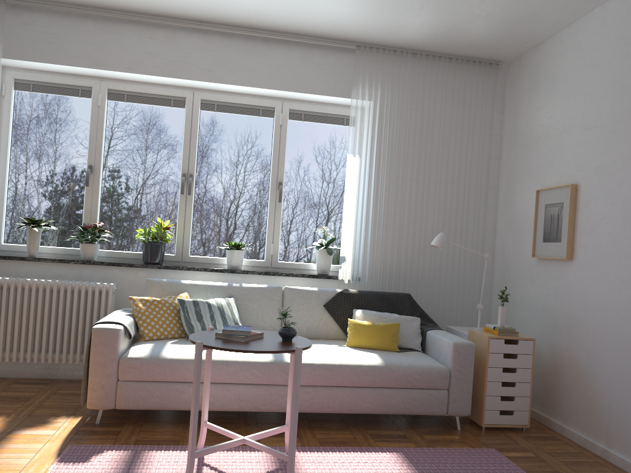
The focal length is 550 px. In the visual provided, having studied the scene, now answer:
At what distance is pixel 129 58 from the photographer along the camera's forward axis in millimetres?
4350

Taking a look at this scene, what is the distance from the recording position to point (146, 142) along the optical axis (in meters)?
4.62

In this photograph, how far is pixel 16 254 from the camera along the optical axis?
14.5 feet

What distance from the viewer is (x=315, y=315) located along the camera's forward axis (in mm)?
4193

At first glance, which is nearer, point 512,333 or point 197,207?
point 512,333

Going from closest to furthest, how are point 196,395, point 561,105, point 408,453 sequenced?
point 196,395 → point 408,453 → point 561,105

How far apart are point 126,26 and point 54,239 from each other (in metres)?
1.82

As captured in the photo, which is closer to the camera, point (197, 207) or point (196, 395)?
point (196, 395)

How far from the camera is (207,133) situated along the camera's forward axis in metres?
4.70

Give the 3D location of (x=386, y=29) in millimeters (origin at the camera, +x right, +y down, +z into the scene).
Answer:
(553, -1700, 4283)

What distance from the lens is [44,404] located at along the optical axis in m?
3.60

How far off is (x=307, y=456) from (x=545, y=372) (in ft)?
6.57

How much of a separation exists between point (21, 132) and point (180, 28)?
1.55 metres

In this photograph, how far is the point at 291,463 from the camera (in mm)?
2519

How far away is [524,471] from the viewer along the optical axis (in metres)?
3.00

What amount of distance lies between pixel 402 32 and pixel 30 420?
3.79 m

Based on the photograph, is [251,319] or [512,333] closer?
[512,333]

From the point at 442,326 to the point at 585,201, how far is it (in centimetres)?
160

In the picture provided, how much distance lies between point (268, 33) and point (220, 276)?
79.7 inches

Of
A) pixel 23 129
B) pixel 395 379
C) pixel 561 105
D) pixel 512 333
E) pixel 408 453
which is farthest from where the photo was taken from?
pixel 23 129

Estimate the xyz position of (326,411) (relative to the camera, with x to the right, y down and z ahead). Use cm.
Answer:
(7, 105, 347)

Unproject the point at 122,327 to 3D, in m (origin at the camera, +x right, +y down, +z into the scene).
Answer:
(-1.17, 0.50, 3.32)

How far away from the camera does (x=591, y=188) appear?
3.63 meters
